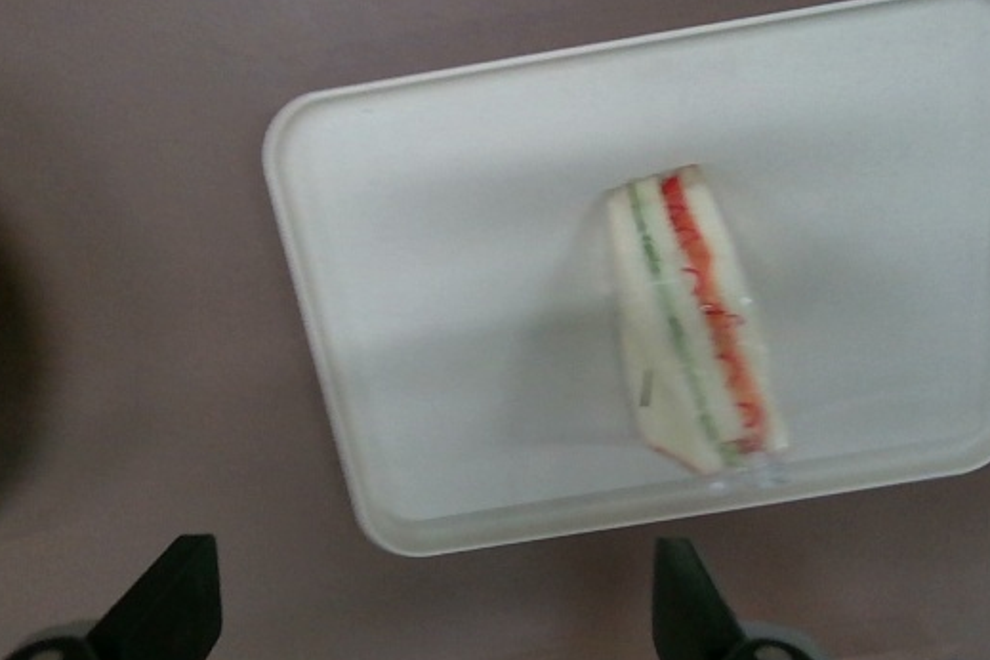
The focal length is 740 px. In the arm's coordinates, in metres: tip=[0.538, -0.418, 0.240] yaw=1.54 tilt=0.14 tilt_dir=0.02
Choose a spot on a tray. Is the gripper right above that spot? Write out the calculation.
Tray: at (435, 281)
Where the gripper would land: (467, 273)
Offset right in the image ≈ -0.017 m
Offset up in the image ≈ -0.004 m
Image right, in the arm's axes = (cos(yaw), sin(yaw)) = (cos(1.54), sin(1.54)) = (0.031, 1.000)
Image up, in the arm's axes = (-sin(yaw), cos(yaw)) = (-1.000, 0.031)
Move = offset right * image right + offset up * image up = -0.017 * (0.031, 1.000) + (-0.004) * (-1.000, 0.031) = (0.003, -0.017) m
Target = tip + move = (0.538, -0.418) + (0.003, -0.017) = (0.541, -0.435) m
Distance to move = sqrt(0.003^2 + (-0.017)^2) = 0.017 m
Lined up (within 0.02 m)? 0.017 < 0.02, so yes
